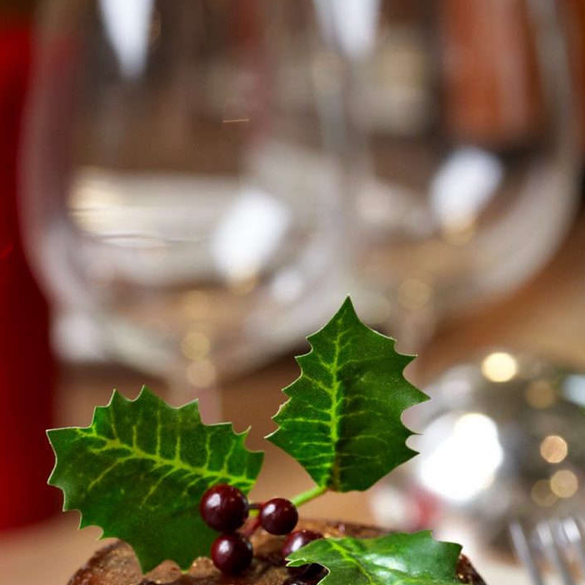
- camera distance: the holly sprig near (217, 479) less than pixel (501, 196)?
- Yes
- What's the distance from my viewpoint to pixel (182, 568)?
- 43.3 centimetres
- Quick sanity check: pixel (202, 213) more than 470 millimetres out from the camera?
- Yes
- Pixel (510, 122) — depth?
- 72.3 centimetres
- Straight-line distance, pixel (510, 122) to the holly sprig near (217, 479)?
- 31.6 centimetres
